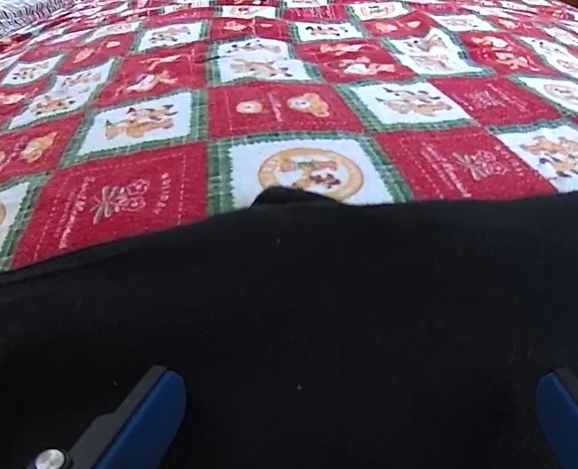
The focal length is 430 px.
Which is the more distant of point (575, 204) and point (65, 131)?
point (65, 131)
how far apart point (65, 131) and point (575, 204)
0.317 meters
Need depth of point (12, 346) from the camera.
0.113 meters
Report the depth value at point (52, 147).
0.253 meters
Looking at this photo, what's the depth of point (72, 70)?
0.406 meters
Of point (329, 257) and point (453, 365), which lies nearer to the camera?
point (453, 365)
